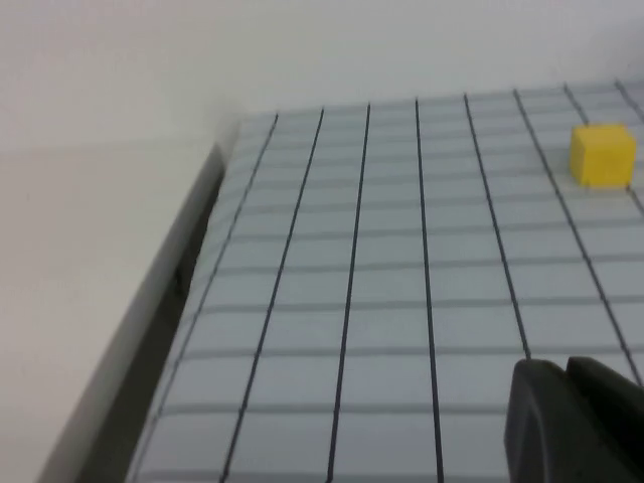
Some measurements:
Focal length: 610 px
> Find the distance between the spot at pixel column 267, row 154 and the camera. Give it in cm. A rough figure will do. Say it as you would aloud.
fifty-seven centimetres
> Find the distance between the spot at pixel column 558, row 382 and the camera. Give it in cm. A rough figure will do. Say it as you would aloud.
ten centimetres
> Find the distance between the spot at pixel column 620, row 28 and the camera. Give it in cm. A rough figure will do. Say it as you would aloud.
sixty centimetres
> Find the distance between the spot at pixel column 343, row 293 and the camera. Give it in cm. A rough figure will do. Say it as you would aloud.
thirty-eight centimetres
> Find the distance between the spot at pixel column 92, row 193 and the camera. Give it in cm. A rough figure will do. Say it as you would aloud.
fifty-eight centimetres
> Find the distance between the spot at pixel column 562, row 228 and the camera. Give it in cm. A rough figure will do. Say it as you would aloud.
forty-two centimetres
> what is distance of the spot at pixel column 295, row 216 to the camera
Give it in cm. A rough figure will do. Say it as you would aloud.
forty-seven centimetres
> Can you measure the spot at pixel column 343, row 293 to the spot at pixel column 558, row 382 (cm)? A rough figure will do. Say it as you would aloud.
twenty-eight centimetres
